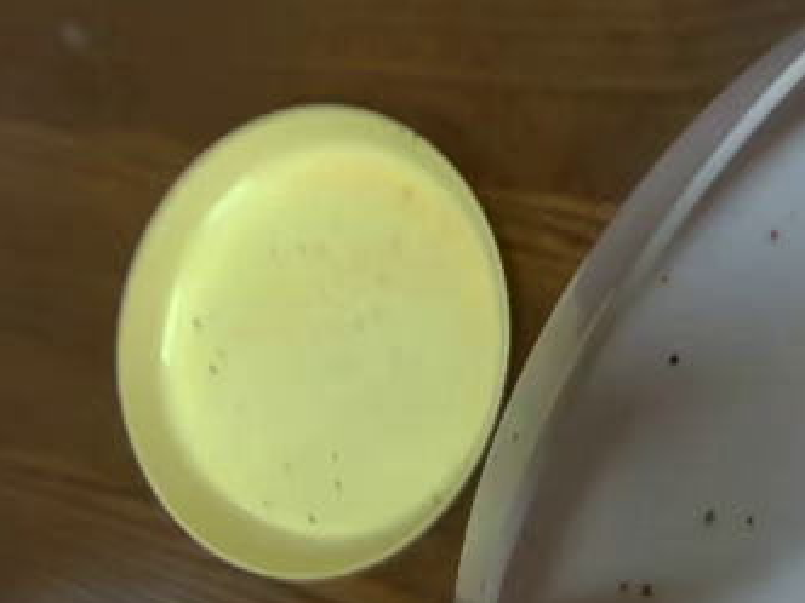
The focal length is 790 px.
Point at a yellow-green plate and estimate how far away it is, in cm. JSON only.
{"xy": [311, 342], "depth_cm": 33.0}
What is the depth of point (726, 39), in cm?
26.8
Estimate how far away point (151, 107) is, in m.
0.38
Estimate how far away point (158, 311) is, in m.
0.35
